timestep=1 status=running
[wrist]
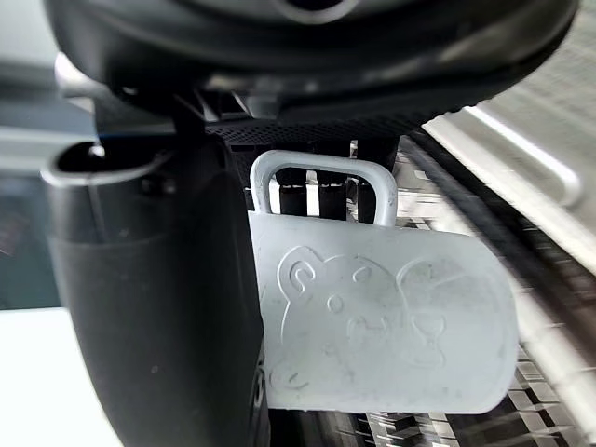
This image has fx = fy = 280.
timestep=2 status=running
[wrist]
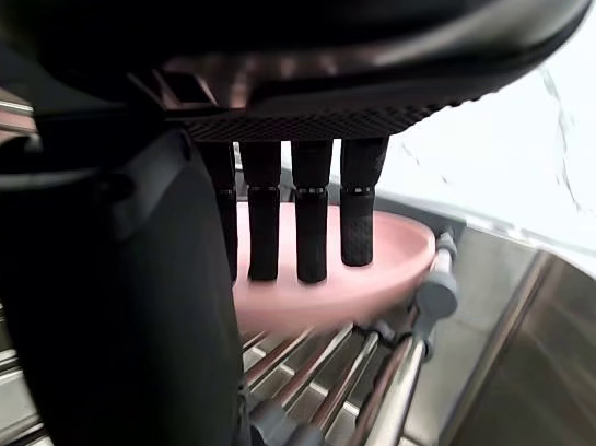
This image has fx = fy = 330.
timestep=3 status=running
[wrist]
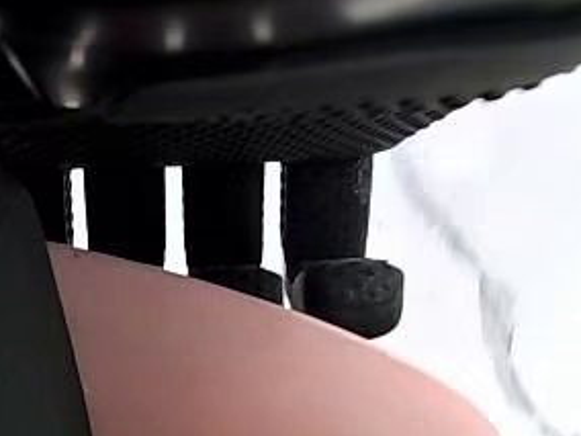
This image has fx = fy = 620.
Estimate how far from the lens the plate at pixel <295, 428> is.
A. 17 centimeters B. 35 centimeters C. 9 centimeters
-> C
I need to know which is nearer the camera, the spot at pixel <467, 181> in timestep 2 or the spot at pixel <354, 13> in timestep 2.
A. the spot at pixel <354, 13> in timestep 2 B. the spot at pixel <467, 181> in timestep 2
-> A
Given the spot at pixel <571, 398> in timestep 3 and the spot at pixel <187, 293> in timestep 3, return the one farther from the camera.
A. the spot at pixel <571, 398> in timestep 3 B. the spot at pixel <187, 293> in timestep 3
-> A
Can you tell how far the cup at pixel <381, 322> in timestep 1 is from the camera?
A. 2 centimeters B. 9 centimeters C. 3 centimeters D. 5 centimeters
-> B
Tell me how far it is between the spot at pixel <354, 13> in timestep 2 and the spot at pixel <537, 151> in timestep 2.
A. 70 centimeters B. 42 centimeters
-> B
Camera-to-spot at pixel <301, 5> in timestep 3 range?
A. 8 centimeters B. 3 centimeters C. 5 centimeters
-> C
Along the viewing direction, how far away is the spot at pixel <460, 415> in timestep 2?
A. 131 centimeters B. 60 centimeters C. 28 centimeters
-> C
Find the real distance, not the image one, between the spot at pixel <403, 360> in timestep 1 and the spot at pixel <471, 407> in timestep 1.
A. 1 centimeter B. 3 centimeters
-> B
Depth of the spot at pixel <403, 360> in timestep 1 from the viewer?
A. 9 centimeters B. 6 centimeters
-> A
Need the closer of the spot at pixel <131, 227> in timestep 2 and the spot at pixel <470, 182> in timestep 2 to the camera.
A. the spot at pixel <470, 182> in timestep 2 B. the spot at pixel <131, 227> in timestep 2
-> B
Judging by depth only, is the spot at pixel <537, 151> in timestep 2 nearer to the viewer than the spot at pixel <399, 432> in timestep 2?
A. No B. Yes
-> A
